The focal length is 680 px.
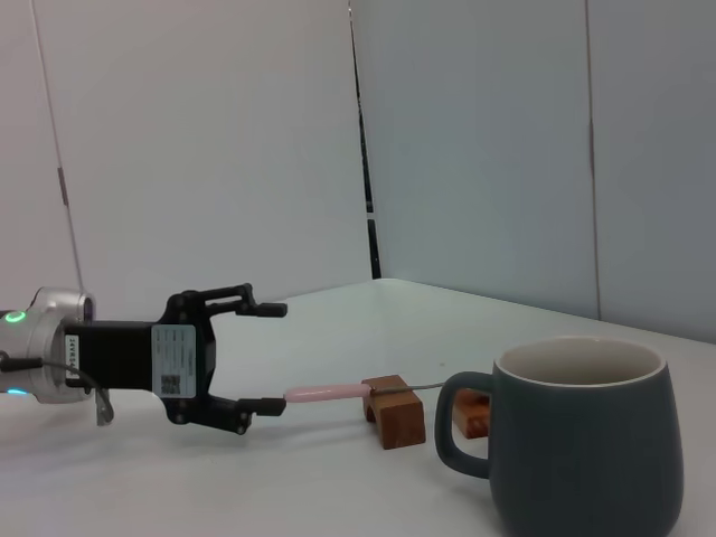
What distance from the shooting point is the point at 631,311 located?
691 mm

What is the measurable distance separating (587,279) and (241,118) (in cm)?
48.9

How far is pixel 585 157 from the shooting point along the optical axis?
2.303 feet

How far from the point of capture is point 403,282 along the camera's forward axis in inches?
39.85

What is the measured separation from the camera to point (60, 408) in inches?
23.38

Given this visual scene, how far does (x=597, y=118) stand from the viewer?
26.81 inches

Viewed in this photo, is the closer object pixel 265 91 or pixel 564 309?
pixel 564 309

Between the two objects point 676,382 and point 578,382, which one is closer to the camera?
point 578,382

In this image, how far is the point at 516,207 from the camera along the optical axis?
31.40 inches

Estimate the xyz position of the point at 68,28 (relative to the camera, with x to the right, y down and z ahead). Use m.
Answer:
(-0.342, -0.279, 0.789)

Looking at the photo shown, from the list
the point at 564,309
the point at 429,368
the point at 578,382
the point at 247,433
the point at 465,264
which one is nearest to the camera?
the point at 578,382

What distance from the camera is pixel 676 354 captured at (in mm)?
596

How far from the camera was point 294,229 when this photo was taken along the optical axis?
3.175 ft

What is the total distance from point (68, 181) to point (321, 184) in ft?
1.10

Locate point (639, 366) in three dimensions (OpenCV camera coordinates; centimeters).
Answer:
(13.7, 4.8, 34.1)

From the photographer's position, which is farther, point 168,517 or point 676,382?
point 676,382

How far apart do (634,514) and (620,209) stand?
43.2cm

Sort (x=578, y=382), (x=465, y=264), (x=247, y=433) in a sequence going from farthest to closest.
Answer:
(x=465, y=264) → (x=247, y=433) → (x=578, y=382)

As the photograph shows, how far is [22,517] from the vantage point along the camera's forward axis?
1.340 feet

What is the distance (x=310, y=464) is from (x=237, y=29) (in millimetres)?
638

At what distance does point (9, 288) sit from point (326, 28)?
530mm

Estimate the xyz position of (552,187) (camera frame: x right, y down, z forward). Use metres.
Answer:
(0.205, -0.091, 0.746)

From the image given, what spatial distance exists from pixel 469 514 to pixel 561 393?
0.10m
